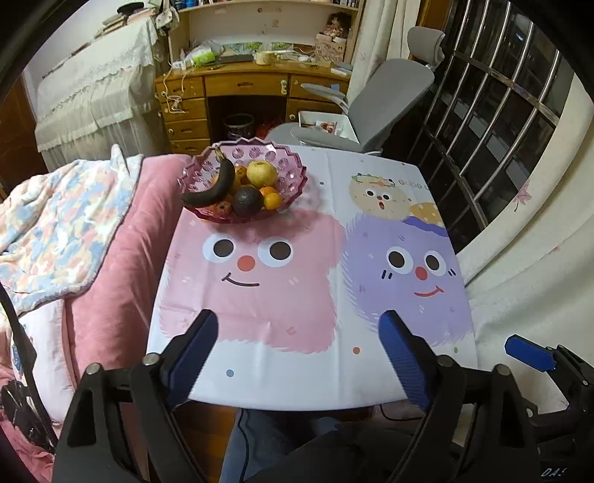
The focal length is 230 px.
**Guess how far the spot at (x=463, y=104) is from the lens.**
0.509 m

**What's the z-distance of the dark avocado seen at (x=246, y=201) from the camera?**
0.390 m

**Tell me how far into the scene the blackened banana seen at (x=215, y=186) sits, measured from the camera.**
0.413 m

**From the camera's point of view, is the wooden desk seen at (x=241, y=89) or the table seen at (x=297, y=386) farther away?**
the wooden desk

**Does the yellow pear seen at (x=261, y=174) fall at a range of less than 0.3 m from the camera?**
no

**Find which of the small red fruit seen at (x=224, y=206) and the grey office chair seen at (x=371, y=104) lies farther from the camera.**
the grey office chair

